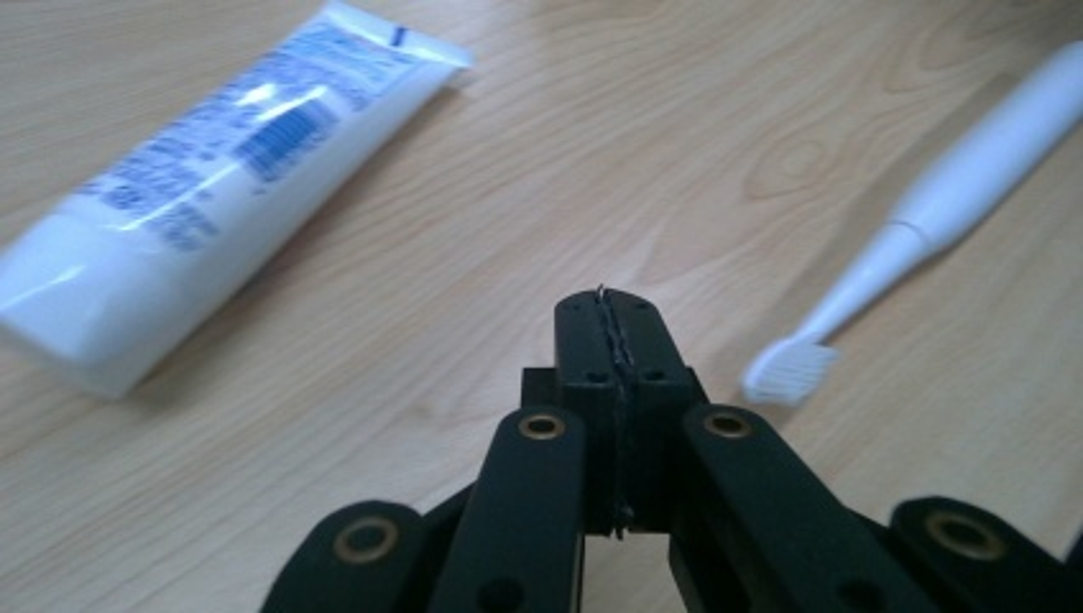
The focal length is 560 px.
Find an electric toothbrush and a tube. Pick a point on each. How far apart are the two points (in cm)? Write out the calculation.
Electric toothbrush: at (923, 215), depth ~ 17.5 cm
Tube: at (218, 180), depth ~ 13.5 cm
Offset across the image ~ 20.1 cm
Depth offset = 17.5 - 13.5 = 4.0 cm
Straight-line distance = sqrt(offset across the image**2 + depth offset**2) = sqrt(20.1**2 + 4.0**2) = 20.5 cm
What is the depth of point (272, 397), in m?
0.145
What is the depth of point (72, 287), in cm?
11.4
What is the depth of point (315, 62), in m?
0.170
